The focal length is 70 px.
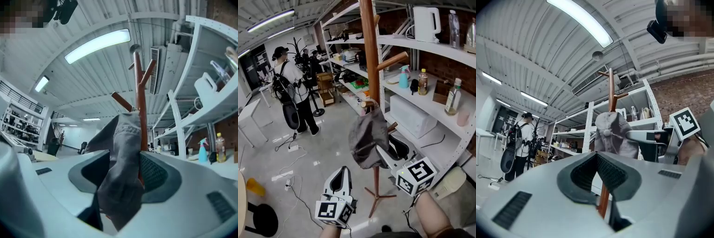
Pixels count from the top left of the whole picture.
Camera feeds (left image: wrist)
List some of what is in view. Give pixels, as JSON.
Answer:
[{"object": "cap", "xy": [122, 172]}]

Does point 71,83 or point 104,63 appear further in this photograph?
point 71,83

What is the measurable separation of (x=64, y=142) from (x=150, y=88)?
25.538 ft

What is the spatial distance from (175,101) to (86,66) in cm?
205.8

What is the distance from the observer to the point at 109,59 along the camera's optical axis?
50.66 inches

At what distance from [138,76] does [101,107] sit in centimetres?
333.0

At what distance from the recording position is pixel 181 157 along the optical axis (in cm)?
59.5

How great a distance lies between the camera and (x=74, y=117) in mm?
4763

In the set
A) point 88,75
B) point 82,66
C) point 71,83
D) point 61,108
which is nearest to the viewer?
point 82,66

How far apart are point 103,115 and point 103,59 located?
11.236 ft

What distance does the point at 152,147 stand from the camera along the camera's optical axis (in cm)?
468.8

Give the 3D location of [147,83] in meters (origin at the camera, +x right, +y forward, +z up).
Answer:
(0.846, 1.861, 1.065)

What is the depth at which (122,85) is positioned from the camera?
6.727ft

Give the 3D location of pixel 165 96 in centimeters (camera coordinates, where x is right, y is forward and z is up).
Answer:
(168.5, 220.0, 82.6)

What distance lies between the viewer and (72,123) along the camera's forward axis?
5.562m

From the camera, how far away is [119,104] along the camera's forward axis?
3.123m

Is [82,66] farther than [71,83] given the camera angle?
No

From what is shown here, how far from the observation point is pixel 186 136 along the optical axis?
62.8cm
